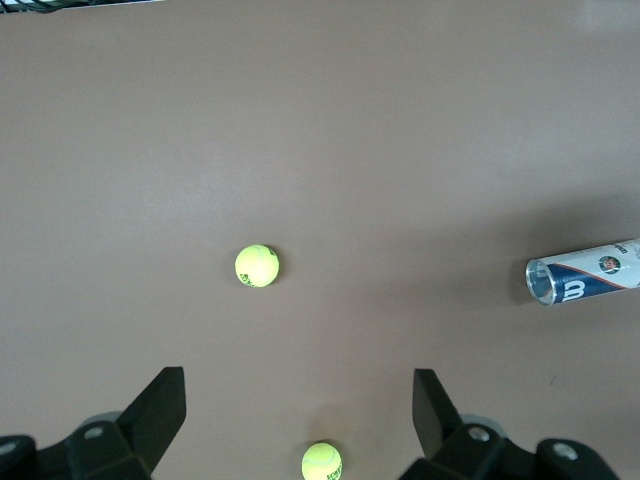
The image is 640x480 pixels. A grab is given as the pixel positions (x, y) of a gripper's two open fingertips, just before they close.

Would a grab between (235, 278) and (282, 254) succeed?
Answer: Yes

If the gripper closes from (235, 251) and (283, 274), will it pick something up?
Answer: Yes

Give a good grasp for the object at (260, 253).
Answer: [[240, 244], [276, 286]]

